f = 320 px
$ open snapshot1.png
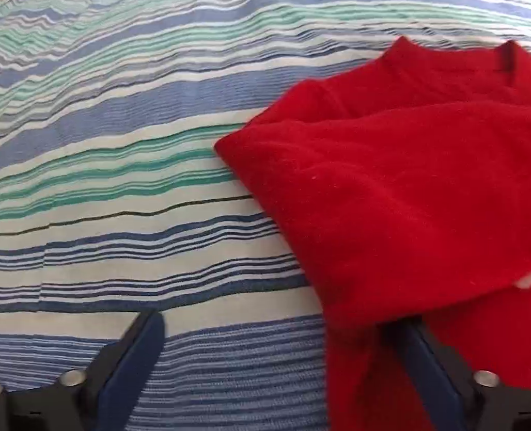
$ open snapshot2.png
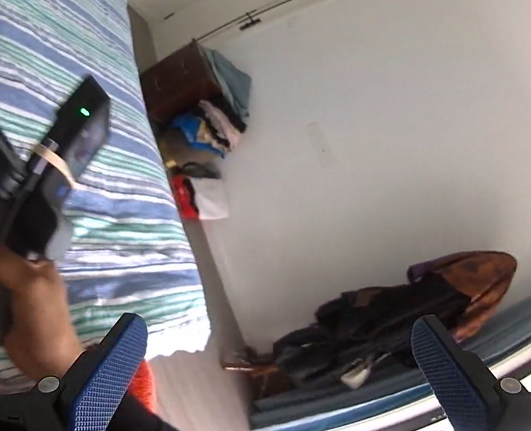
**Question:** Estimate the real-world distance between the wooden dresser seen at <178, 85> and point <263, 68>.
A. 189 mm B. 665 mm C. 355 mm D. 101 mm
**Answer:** B

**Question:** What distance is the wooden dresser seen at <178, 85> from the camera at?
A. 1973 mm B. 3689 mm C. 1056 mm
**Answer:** A

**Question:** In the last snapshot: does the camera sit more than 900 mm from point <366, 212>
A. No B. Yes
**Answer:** B

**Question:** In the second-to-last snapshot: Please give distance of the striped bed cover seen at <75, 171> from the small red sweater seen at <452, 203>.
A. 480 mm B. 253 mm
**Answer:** B

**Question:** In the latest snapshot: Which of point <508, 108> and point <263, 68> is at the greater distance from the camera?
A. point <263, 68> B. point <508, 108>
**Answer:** A

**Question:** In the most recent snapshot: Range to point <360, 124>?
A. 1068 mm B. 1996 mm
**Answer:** B

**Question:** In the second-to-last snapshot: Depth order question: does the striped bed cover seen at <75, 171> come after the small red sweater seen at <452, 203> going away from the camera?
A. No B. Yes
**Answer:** B

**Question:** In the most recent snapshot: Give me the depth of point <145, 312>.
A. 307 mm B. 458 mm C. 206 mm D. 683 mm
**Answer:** D

